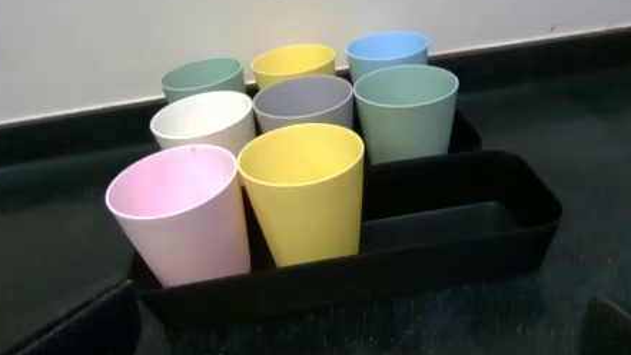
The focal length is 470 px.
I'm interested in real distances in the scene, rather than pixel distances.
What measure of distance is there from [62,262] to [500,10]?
1.688 feet

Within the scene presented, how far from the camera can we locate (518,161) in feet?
1.079

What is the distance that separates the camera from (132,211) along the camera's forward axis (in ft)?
0.938

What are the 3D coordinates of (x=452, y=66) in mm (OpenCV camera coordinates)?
(162, -131, 538)

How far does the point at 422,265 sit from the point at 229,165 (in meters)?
0.134

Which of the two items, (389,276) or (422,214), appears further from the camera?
(422,214)

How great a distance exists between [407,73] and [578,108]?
21.2 cm

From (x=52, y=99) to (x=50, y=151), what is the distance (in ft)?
0.197

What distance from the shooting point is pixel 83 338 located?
0.080 meters

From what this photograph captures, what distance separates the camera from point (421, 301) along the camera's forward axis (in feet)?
0.947

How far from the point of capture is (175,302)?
27.8 centimetres

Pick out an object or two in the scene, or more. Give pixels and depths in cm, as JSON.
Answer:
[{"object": "tray", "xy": [488, 221], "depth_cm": 34.0}]

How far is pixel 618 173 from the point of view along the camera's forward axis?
0.365 meters

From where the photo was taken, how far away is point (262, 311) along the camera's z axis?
0.948ft

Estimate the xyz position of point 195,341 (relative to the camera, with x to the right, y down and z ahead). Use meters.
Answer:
(-0.073, 0.101, 0.289)

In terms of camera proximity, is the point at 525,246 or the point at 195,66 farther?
the point at 195,66

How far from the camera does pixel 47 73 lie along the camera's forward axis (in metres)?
0.528

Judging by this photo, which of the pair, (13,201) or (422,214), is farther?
(13,201)
